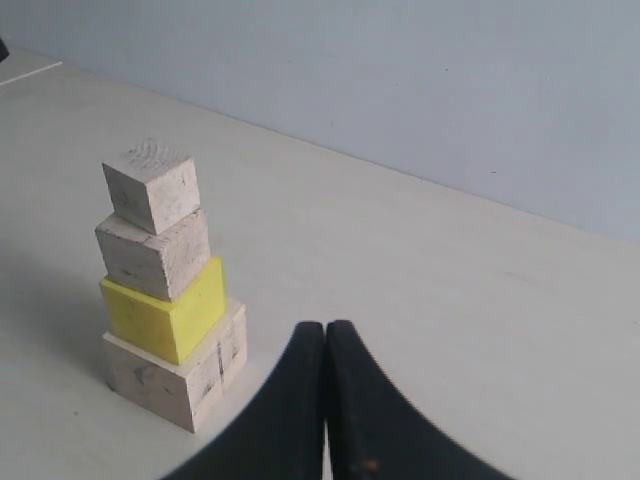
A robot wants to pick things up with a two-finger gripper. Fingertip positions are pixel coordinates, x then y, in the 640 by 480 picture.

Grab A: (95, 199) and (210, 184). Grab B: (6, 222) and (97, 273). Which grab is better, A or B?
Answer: A

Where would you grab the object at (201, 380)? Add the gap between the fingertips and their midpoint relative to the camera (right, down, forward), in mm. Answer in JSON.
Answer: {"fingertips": [[91, 204], [214, 187]], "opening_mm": 76, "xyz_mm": [-106, -16, 322]}

